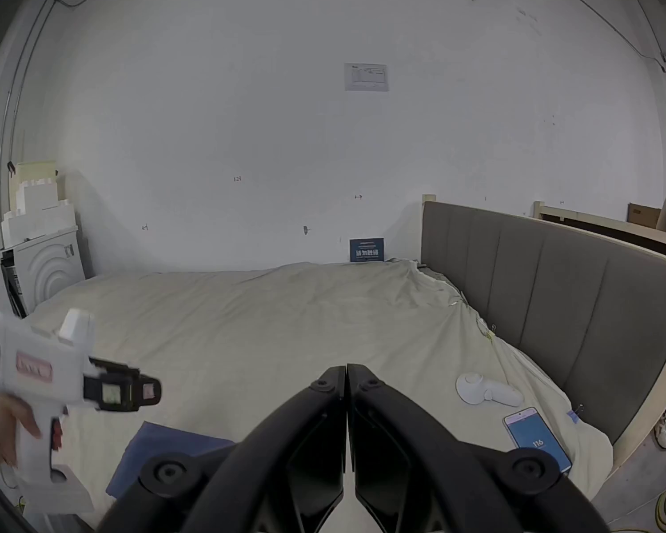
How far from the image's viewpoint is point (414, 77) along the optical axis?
103.3cm

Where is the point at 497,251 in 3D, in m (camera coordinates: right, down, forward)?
(0.421, -0.036, 0.556)

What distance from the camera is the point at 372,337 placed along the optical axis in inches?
24.21

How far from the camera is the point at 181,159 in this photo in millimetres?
1131

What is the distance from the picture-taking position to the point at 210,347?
595 millimetres

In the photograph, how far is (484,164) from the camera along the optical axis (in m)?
1.176

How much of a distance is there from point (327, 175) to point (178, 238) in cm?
89.2

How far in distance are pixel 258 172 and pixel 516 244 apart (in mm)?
1138

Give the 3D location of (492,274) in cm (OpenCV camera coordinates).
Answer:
(42.1, 2.4, 58.1)

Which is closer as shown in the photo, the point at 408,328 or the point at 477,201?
the point at 408,328

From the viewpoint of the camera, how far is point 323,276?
3.493ft

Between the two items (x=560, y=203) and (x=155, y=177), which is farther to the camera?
(x=560, y=203)

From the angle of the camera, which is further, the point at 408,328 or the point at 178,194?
the point at 178,194

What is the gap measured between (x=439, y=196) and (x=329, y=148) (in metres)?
0.626

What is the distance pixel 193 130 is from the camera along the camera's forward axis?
1.090 metres

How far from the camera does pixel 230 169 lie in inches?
45.76

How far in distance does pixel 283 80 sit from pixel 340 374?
4.519ft

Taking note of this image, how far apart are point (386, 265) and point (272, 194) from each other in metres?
0.659

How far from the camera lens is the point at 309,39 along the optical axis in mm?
962

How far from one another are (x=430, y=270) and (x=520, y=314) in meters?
0.537

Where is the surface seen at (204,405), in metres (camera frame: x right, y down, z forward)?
(-0.259, 0.275, 0.416)
